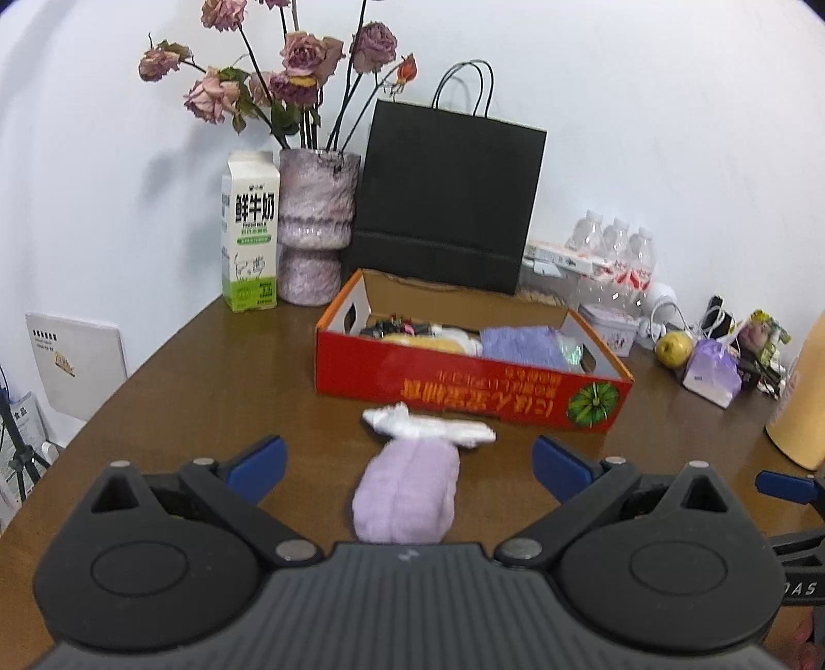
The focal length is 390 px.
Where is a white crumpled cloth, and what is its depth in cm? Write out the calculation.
Location: (428, 425)
Opposite edges: (361, 416), (494, 433)
Apparent span = sqrt((494 - 361)^2 + (433 - 416)^2) = 134 px
Actual span ≈ 11.5 cm
Depth = focal length * actual span / apparent span = 390 * 11.5 / 134 = 33.5 cm
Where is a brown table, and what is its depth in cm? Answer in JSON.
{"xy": [196, 392], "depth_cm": 34.2}
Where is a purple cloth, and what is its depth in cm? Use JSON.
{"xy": [521, 343], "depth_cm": 44.8}
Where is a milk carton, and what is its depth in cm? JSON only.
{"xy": [251, 237], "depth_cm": 49.3}
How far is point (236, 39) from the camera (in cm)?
48.0
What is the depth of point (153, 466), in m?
0.245
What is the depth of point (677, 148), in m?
0.564
